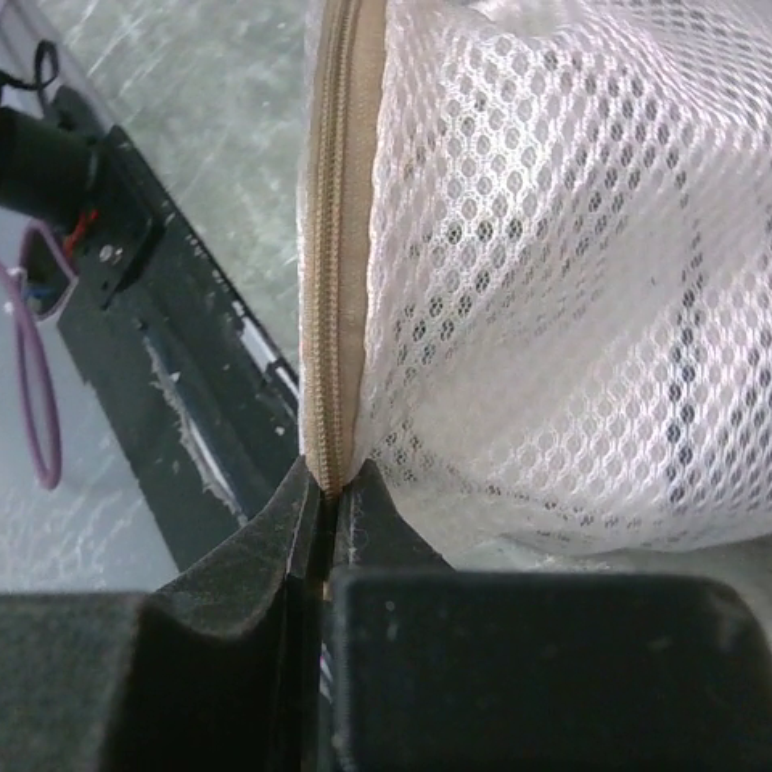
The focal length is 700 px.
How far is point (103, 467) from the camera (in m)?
0.42
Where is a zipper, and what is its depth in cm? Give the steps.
Position in the image: (348, 79)
Edges: (305, 245), (368, 250)
Size in the image = √((368 − 305)² + (250 − 245)²) = 63 px
Real size ≈ 1.0 cm
Distance = focal length × real size / size in the image = 700 × 1.0 / 63 = 11.1 cm
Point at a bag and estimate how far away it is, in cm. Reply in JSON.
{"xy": [637, 208], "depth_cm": 12.6}
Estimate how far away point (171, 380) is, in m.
0.39
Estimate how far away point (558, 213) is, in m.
0.12
